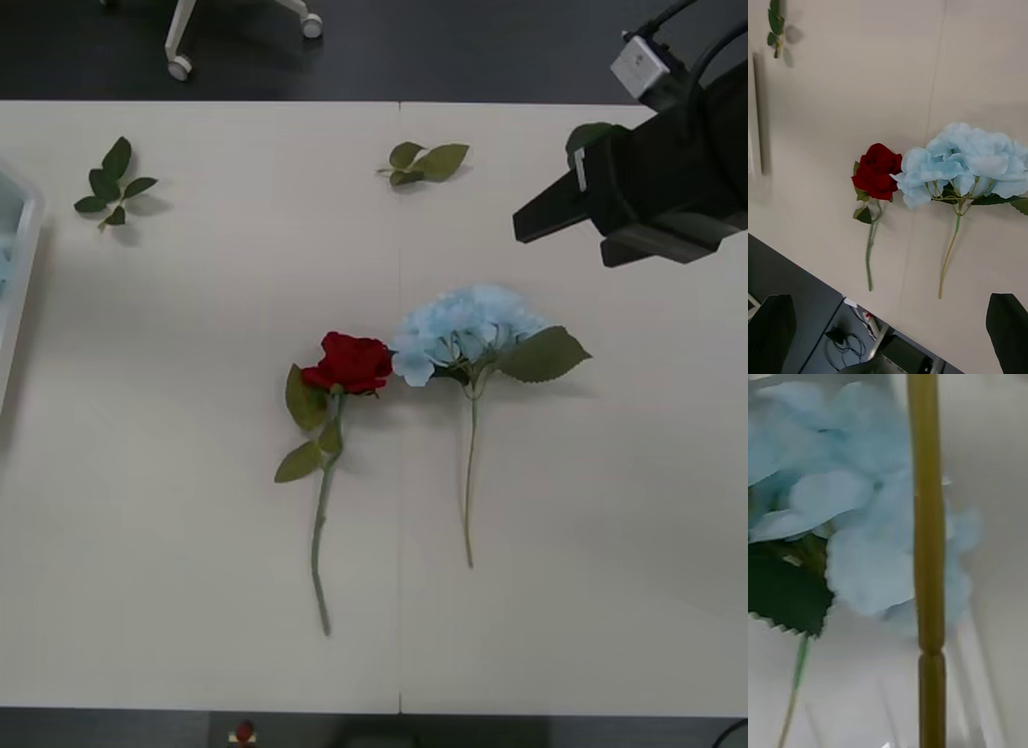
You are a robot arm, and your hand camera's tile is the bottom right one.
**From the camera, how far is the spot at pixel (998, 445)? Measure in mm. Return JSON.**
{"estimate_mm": 400}

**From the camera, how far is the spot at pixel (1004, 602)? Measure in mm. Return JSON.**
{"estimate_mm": 414}

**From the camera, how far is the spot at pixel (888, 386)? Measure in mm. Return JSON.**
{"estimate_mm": 350}

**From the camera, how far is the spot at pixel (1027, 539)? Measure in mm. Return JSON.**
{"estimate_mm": 411}

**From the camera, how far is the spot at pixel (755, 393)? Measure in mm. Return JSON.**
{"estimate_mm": 342}

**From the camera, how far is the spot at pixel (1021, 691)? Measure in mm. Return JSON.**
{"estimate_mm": 423}

